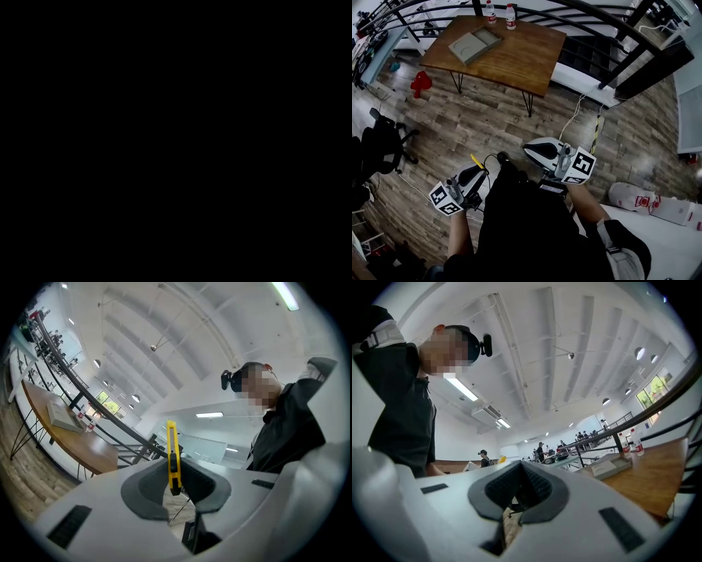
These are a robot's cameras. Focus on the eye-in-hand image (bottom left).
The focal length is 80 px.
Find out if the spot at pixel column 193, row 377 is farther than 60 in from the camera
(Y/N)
Y
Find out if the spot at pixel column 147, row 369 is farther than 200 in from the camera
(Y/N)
N
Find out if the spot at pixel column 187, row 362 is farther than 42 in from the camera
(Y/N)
Y
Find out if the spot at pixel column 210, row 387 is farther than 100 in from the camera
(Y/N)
N
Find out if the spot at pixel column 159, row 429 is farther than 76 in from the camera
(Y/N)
Y
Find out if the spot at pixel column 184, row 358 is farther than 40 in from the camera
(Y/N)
Y
